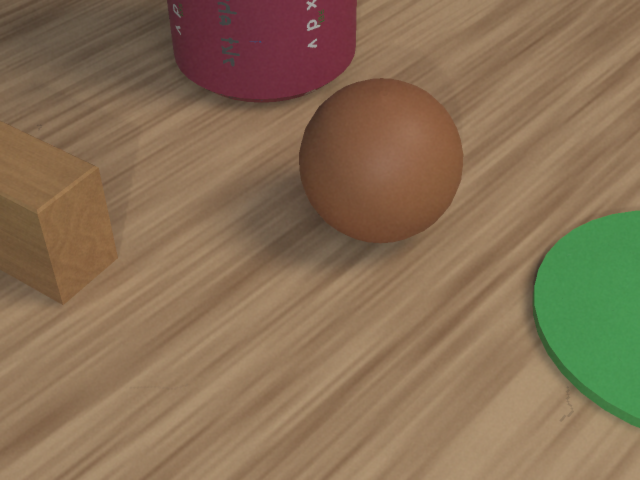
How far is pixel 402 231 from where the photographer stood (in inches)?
12.24

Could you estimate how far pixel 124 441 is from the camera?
0.276 m

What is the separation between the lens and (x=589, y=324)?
30.1 centimetres

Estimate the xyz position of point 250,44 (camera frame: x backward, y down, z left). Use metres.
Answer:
(-0.368, -0.074, 0.026)

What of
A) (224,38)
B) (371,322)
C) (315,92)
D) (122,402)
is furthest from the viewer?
(315,92)

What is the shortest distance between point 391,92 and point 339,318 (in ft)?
0.241

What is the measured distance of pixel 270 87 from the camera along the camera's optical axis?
382 millimetres

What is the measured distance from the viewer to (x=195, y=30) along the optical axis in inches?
14.73

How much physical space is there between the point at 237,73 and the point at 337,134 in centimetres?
9.2

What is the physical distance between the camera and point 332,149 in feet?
0.989

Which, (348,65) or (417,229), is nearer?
(417,229)

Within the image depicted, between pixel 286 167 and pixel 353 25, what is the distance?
7.3 centimetres

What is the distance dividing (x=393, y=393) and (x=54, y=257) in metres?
0.112

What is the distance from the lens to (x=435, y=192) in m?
0.304

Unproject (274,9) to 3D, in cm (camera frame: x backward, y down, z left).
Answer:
(-35.9, -8.5, 1.7)

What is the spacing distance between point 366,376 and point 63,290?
10.1 centimetres

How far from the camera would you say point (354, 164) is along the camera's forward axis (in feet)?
0.977

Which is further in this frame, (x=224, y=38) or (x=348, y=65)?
(x=348, y=65)

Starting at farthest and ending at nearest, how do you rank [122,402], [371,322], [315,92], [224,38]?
[315,92] → [224,38] → [371,322] → [122,402]

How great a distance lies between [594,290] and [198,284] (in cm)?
12.9

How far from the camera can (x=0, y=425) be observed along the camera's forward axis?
28.0 cm

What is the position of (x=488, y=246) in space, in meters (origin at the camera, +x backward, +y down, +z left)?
(-0.333, 0.002, -0.058)
